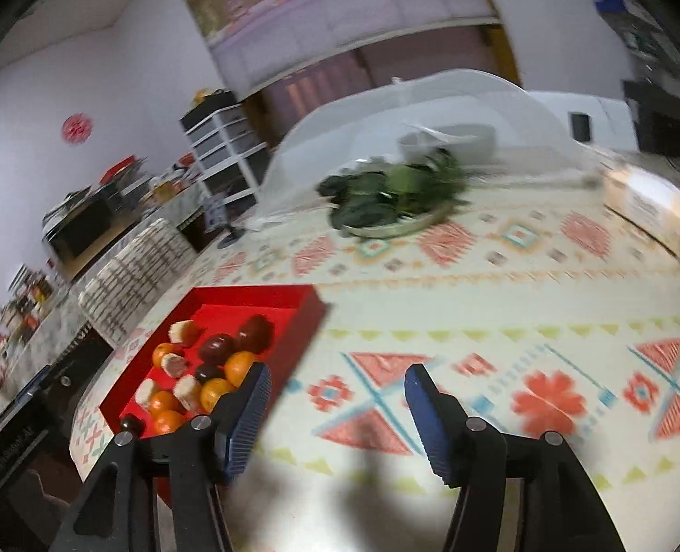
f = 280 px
I need to know which is nearer the camera, the tray near (304, 322) or the spot at (467, 111). The tray near (304, 322).
Please estimate how far the spot at (405, 430) lies from the spot at (495, 152). 41.7 centimeters.
the depth at the spot at (300, 235)? 46.8 centimeters.
